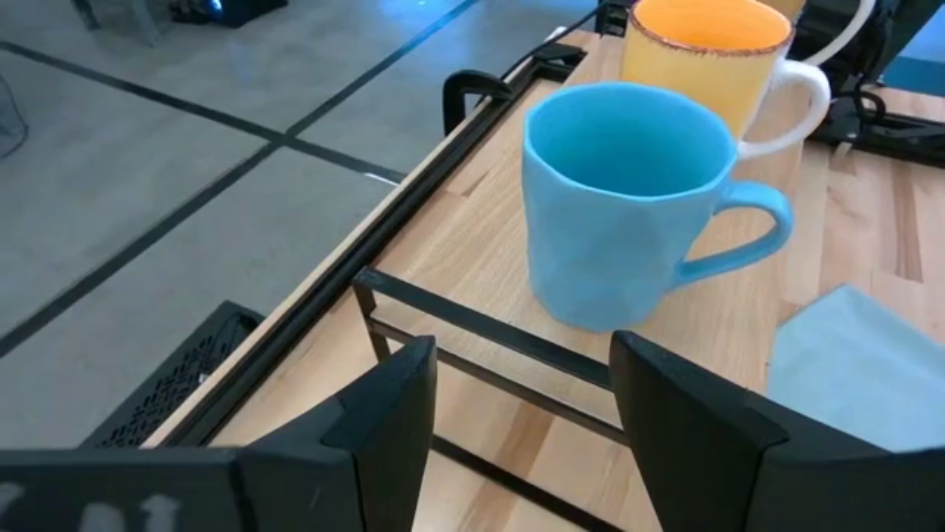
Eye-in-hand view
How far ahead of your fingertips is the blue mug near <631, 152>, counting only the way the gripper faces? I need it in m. 0.144 m
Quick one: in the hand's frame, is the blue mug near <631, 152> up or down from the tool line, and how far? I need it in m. 0.030 m up
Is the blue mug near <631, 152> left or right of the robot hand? right
